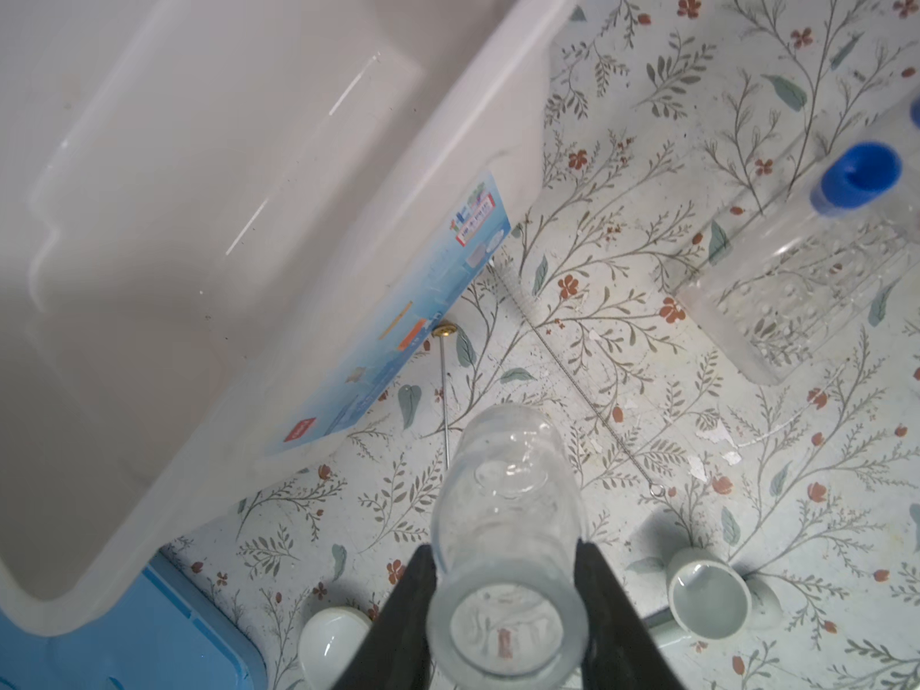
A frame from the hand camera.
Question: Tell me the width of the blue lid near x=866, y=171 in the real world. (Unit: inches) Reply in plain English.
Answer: Side to side, the width of the blue lid near x=866, y=171 is about 0.6 in.

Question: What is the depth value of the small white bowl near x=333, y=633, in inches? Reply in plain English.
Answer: Looking through the camera, the small white bowl near x=333, y=633 is about 11.5 in away.

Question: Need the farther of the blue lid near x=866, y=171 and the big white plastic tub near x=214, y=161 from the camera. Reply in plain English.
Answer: Of the blue lid near x=866, y=171 and the big white plastic tub near x=214, y=161, the one farther from the camera is the big white plastic tub.

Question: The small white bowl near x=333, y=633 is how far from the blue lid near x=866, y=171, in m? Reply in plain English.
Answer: Taking depth into account, the blue lid near x=866, y=171 and the small white bowl near x=333, y=633 are 0.388 m apart.

